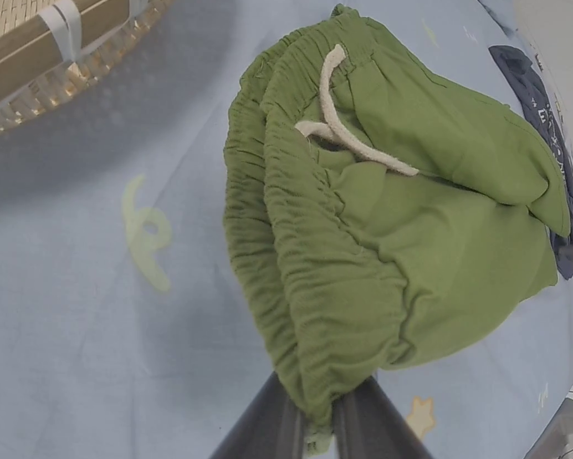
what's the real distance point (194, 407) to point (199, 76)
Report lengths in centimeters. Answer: Around 17.1 centimeters.
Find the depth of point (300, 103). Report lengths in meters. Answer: 0.135 meters from the camera.
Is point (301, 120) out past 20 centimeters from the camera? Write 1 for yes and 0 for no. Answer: 0
